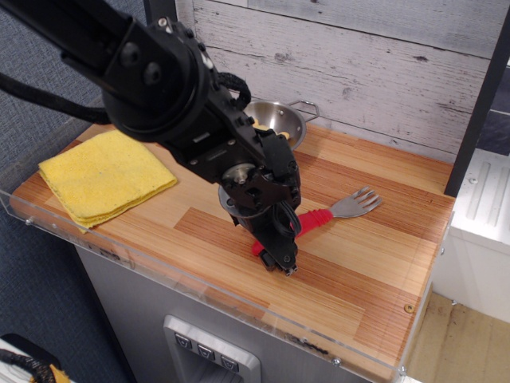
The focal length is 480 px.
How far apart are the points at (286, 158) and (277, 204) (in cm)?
3.3
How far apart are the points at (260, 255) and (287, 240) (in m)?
0.029
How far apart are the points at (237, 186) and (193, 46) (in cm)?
9.0
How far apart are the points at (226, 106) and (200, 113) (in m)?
0.018
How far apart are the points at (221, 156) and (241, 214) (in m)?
0.089
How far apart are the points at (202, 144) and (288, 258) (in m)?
0.148
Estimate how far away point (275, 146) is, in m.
0.304
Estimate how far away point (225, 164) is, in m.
0.251
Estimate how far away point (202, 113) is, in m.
0.216
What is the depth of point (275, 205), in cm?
31.4
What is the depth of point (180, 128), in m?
0.197
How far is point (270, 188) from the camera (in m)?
0.287
